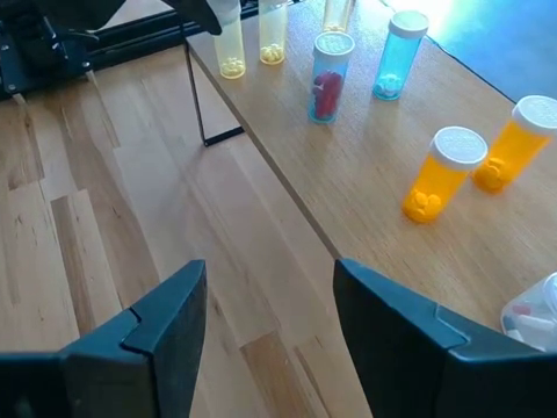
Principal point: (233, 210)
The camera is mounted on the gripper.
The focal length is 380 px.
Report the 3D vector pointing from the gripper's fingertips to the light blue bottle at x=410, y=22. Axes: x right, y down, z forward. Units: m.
[0.105, -0.147, 0.145]
